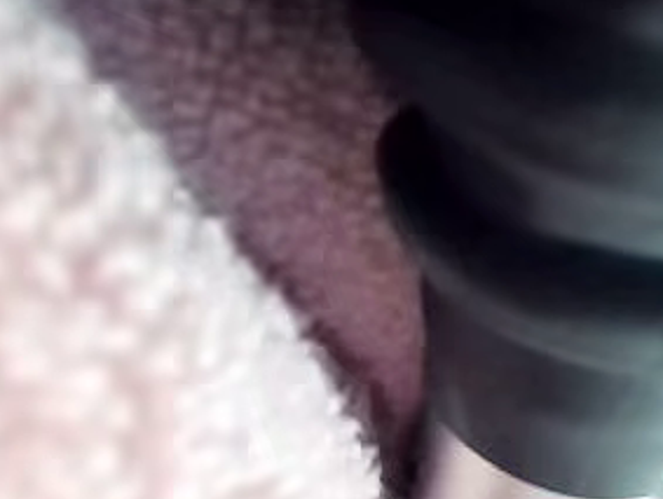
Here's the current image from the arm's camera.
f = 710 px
Prompt: How far off is the surface at (296, 474) from whoever took this picture, in centimeters? Return JSON.
Response: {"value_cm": 7}

Prompt: Please report the distance between the lens and the surface at (146, 275). Use centimeters. Return JSON.
Response: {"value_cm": 6}

Prompt: In this image, is the surface at (336, 219) over 20 centimetres away from the camera? Return JSON.
Response: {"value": false}

Prompt: Tell me the distance between the camera and the surface at (263, 420). Use centimeters. Return JSON.
Response: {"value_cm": 7}

Prompt: Please report the distance between the lens and the surface at (62, 490). Use centimeters. Return JSON.
Response: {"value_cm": 5}

